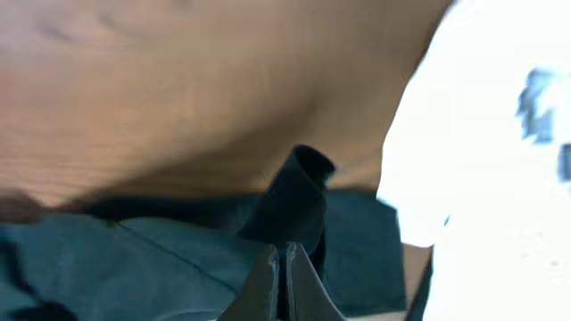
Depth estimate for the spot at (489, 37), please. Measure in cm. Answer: 26.1
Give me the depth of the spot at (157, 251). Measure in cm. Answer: 34.0
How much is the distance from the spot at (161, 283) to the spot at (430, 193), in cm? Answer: 31.2
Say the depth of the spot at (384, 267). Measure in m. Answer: 0.300
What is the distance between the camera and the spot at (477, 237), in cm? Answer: 27.0
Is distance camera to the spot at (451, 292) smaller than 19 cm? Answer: Nope.
